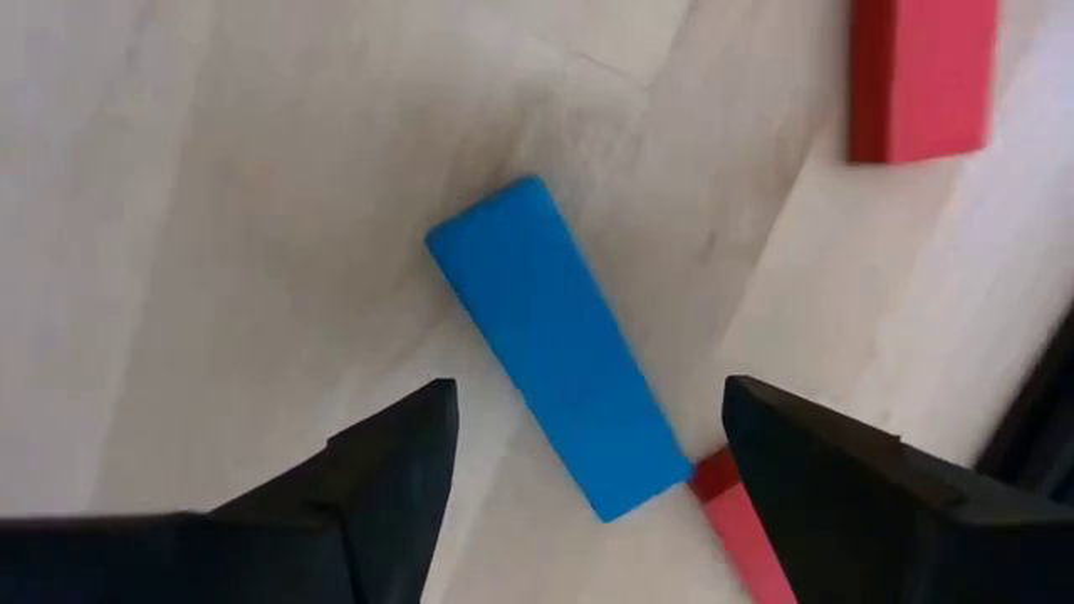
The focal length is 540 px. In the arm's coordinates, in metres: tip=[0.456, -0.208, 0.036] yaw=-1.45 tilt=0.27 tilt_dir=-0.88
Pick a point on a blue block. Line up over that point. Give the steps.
Blue block: pixel (557, 346)
Going straight down, the gripper lands at: (564, 363)
Error right in the picture ≈ -0.002 m
Error up in the picture ≈ 0.004 m
Picture right, in the arm's axes = (cos(yaw), sin(yaw)) = (cos(-1.45), sin(-1.45)) = (0.121, -0.993)
Picture up, in the arm's axes = (-sin(yaw), cos(yaw)) = (0.993, 0.121)
Move = error right · picture right + error up · picture up = -0.002 · (0.121, -0.993) + 0.004 · (0.993, 0.121) = (0.004, 0.002) m
Target = tip + move = (0.456, -0.208) + (0.004, 0.002) = (0.460, -0.206) m
Length of the move = √(0.004² + 0.002²) = 0.004 m
Already lined up (within 0.02 m)? 0.004 < 0.02, so yes
